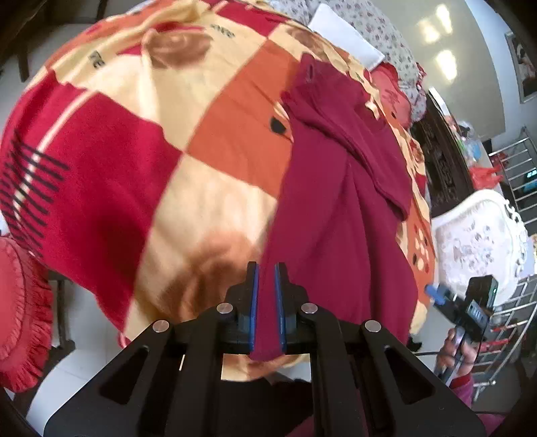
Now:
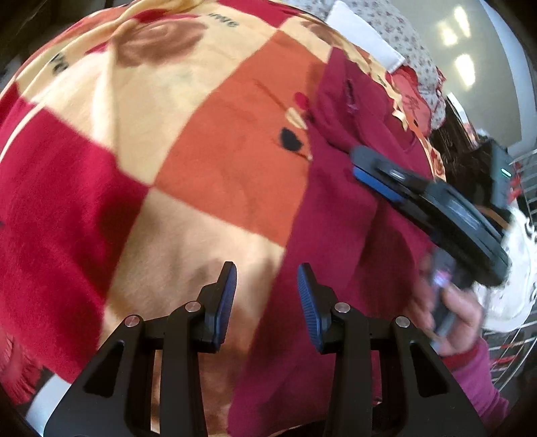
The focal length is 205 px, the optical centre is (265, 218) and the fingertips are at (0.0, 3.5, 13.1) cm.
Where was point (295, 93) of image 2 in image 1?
[281, 92]
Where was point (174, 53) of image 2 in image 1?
[190, 60]
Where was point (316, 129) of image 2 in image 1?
[297, 118]
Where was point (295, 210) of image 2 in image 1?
[283, 174]
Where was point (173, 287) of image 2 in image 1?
[200, 219]
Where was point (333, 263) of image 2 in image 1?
[313, 213]
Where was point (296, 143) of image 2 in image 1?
[282, 128]
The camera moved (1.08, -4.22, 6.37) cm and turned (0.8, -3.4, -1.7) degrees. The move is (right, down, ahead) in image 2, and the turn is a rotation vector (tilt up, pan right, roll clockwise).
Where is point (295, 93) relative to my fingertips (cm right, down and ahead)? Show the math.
Match in image 1: (281, 92)
Lens distortion: too large to triangulate
Estimated depth ≈ 22.5 cm
Right of the camera ≈ 3.8 cm
Down from the camera ≈ -15.8 cm
Offset = (right, down, depth) - fingertips = (3.8, -15.8, 22.5) - (0.0, 3.5, 13.1) = (3.8, -19.3, 9.4) cm
Between the fingers? no
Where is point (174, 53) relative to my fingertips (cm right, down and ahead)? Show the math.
Match in image 1: (190, 60)
Lens distortion: too large to triangulate
Estimated depth ≈ 13.7 cm
Right of the camera ≈ -8.9 cm
Down from the camera ≈ -16.0 cm
Offset = (right, down, depth) - fingertips = (-8.9, -16.0, 13.7) - (0.0, 3.5, 13.1) = (-8.9, -19.5, 0.6) cm
Between the fingers? no
